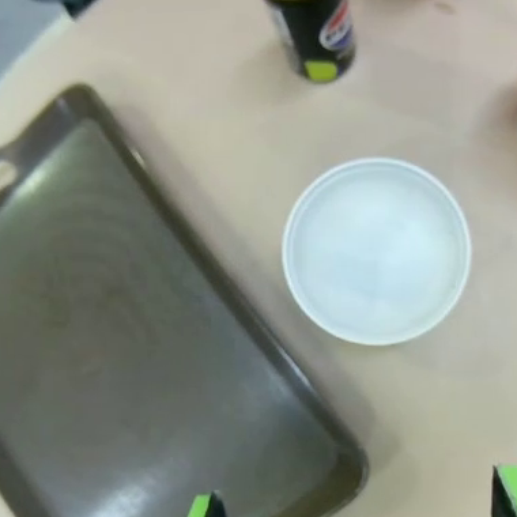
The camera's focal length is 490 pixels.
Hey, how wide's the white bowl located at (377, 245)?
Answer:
My estimate is 12.8cm.
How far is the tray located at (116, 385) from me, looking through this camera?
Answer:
I'd estimate 32.6cm.
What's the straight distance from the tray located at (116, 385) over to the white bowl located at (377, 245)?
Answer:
Around 20.9cm.
